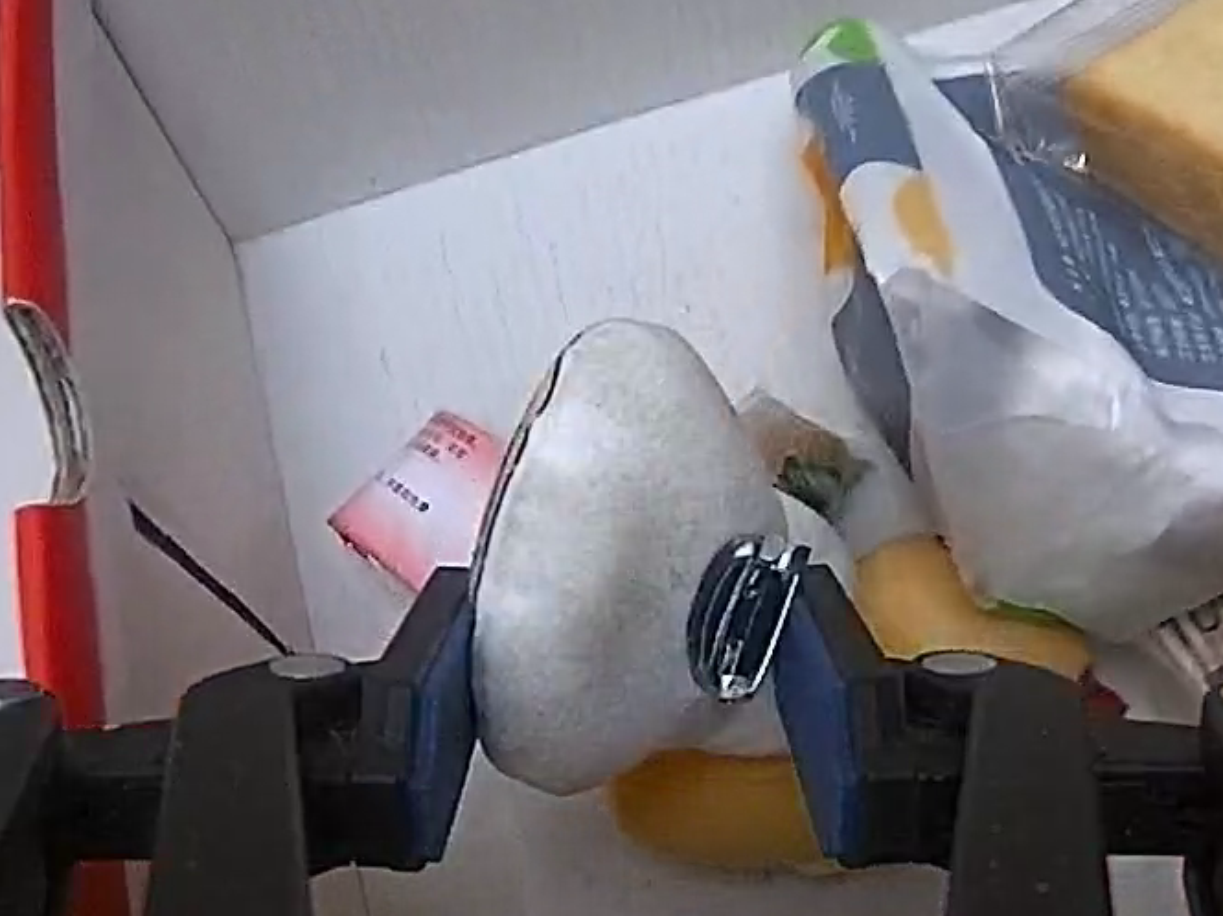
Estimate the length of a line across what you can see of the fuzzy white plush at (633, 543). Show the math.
Physical size ≈ 5.0 cm
Opposite edges: (552, 793), (696, 354)
Size in the image = √((696 − 552)² + (793 − 354)²) = 462 px
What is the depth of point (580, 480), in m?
0.139
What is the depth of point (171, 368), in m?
0.212
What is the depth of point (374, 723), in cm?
10.2
